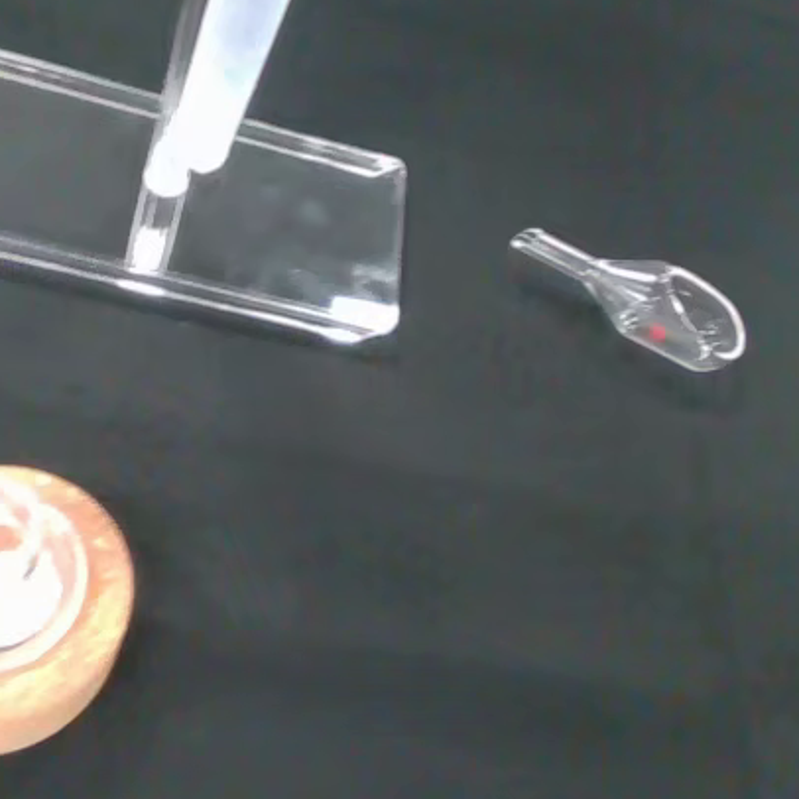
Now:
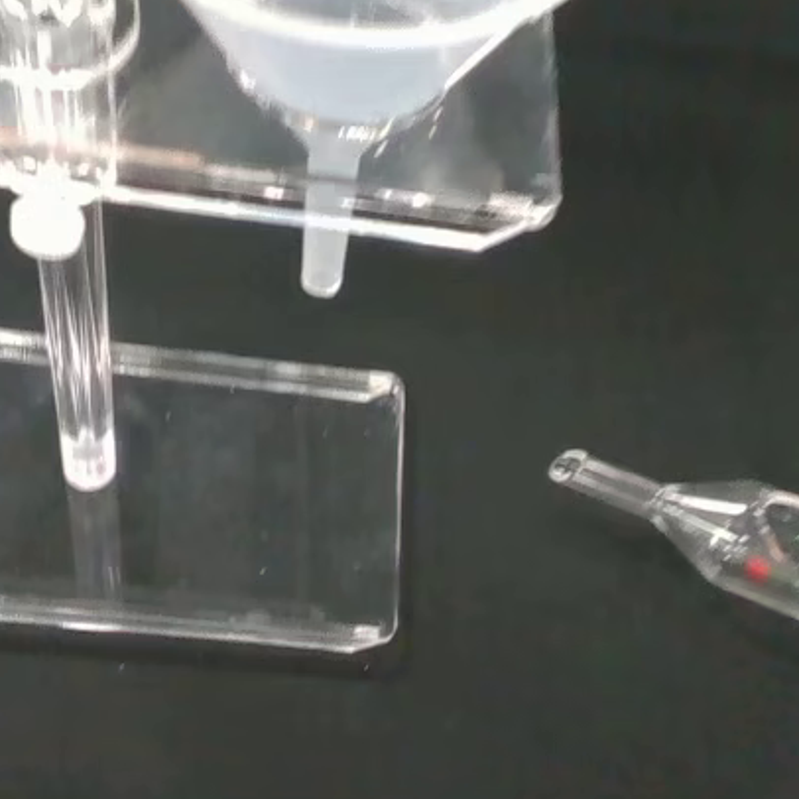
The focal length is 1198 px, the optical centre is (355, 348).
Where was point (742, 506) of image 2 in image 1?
[654, 277]
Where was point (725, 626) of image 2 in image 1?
[631, 366]
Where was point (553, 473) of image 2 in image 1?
[515, 243]
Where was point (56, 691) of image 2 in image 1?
[134, 331]
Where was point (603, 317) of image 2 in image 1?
[557, 147]
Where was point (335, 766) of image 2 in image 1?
[342, 411]
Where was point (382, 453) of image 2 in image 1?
[385, 212]
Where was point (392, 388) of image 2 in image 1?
[396, 168]
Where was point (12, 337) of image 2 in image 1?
[99, 84]
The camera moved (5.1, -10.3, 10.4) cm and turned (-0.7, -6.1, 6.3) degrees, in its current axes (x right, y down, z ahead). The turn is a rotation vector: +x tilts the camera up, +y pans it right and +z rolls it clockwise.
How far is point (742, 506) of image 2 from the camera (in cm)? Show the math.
Match in image 1: (654, 277)
Lens distortion: small
With the camera's turn undone = (654, 277) rotated by (0.7, 6.1, -6.3) degrees = (783, 219)
Parallax in y = 219 - 506 = -287 px
Pixels from centre = 219 - 348 = -129 px
Depth = (focal length · move down - pixels from centre · move ahead) / parallax = (1198 · (-10.3) - (-129) · 10.4) / (-287) = (-12339.4 - (-1341.6)) / (-287) = -10997.8 / (-287) = 38.3 cm
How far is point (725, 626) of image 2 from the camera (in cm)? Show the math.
Match in image 1: (631, 366)
Lens distortion: small
With the camera's turn undone = (631, 366) rotated by (0.7, 6.1, -6.3) degrees = (768, 313)
Parallax in y = 313 - 626 = -313 px
Pixels from centre = 313 - 348 = -35 px
Depth = (focal length · move down - pixels from centre · move ahead) / parallax = (1198 · (-10.3) - (-35) · 10.4) / (-313) = (-12339.4 - (-364)) / (-313) = -11975.4 / (-313) = 38.3 cm
